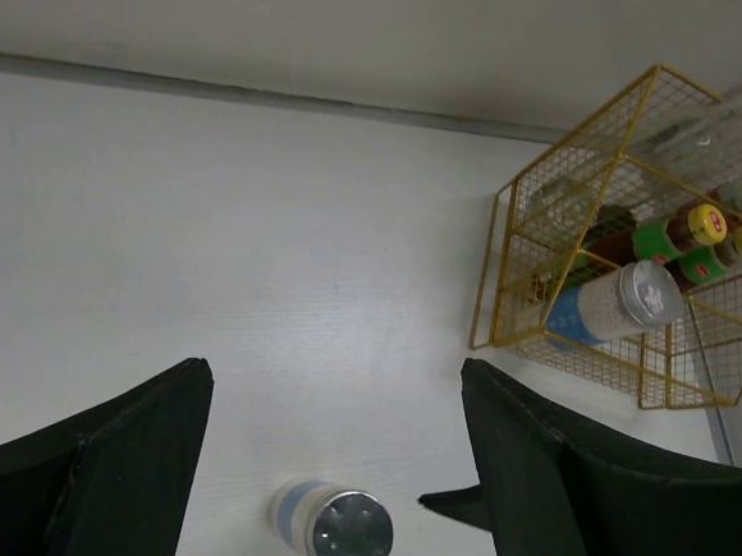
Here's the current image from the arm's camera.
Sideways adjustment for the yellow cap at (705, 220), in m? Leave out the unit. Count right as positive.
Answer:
0.294
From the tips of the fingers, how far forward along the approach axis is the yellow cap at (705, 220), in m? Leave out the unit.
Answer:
0.233
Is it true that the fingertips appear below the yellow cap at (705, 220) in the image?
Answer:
yes
